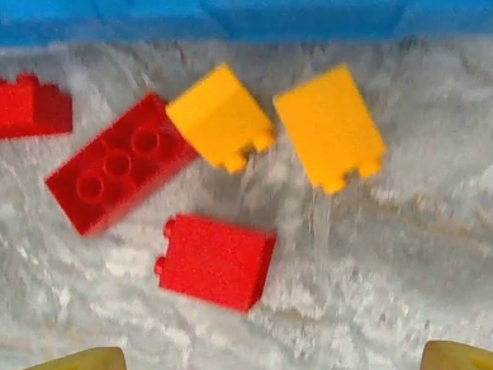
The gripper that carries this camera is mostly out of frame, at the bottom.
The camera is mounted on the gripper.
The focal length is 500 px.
Say whether the arm needs to shift left or right to align with the small red plastic brick at (142, 150).
A. left B. right
A. left
What is the depth gap between the gripper fingertips and the small red plastic brick at (142, 150), along the approach direction only?
A. 5.2 inches B. 2.4 inches
A. 5.2 inches
